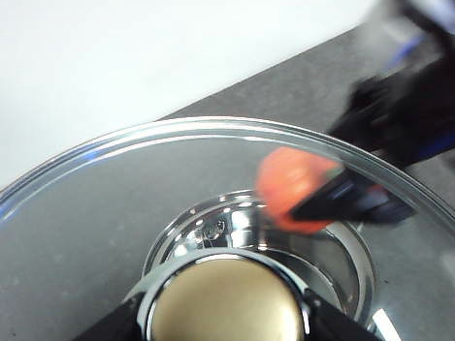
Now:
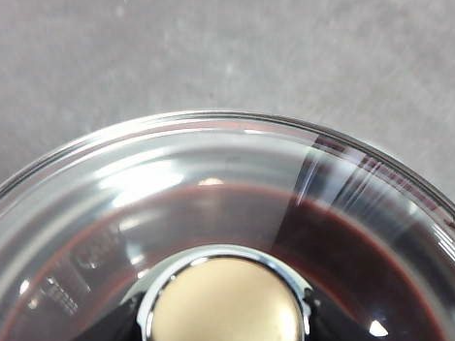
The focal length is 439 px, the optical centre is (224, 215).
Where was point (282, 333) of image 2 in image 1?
moved
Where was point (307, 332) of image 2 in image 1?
moved
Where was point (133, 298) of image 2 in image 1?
on the gripper
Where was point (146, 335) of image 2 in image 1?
moved
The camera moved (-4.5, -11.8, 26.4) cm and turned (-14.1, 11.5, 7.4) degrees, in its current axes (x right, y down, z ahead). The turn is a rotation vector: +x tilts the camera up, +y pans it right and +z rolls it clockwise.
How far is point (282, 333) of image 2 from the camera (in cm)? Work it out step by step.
Match in image 1: it moved, so can't triangulate
Estimated depth ≈ 10.6 cm
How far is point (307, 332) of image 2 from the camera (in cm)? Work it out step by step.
Match in image 1: it moved, so can't triangulate
Estimated depth ≈ 11.2 cm
